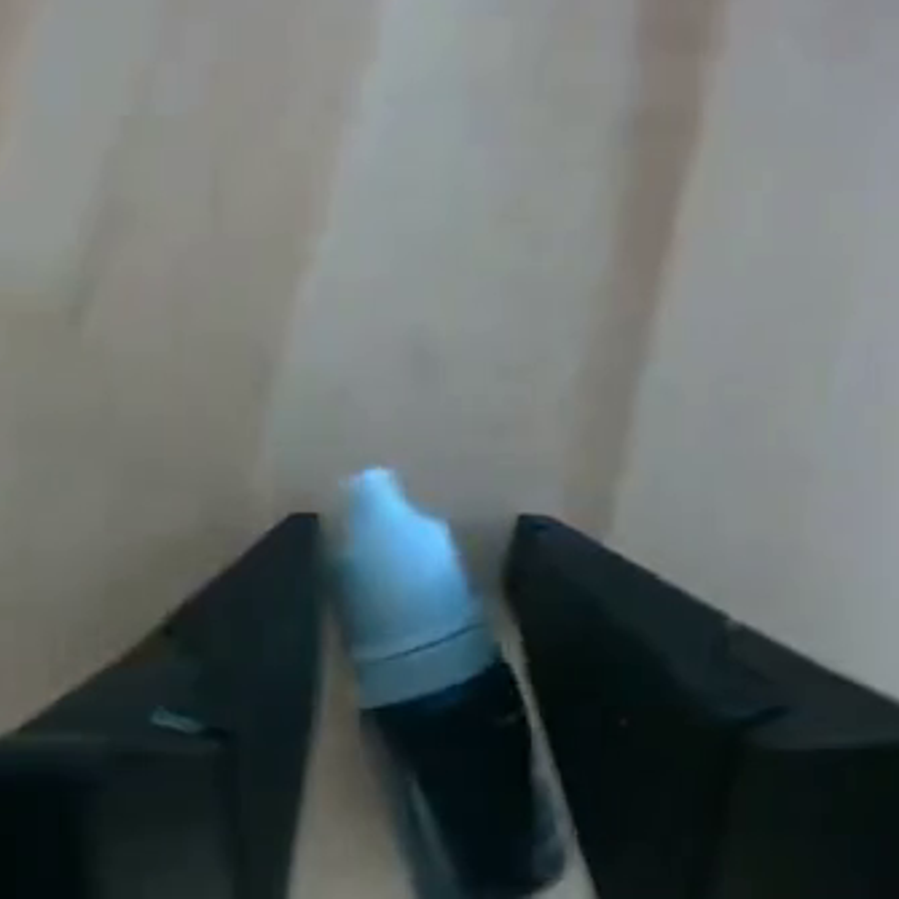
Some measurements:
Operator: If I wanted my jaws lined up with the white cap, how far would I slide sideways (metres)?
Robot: 0.004 meters to the left, approximately.
